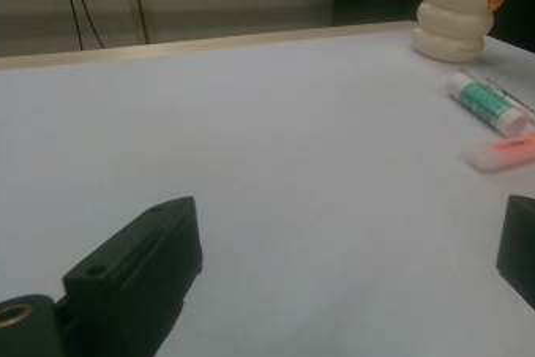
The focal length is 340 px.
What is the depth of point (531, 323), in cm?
17.9
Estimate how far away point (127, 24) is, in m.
1.279
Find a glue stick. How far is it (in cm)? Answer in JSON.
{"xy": [488, 106], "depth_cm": 33.5}
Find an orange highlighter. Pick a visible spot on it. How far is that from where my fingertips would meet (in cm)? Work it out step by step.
Where the fingertips would meet: pixel (345, 212), depth ~ 11.4 cm
Orange highlighter: pixel (520, 150), depth ~ 28.7 cm
Ahead = object depth - fingertip depth = 28.7 - 11.4 = 17.3 cm
Right of the fingertips ~ 16.3 cm
Down from the fingertips ~ -4.0 cm
Straight-line distance = sqrt(ahead**2 + right**2 + down**2) = sqrt(17.3**2 + 16.3**2 + (-4.0)**2) = 24.1 cm
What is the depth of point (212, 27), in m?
1.479
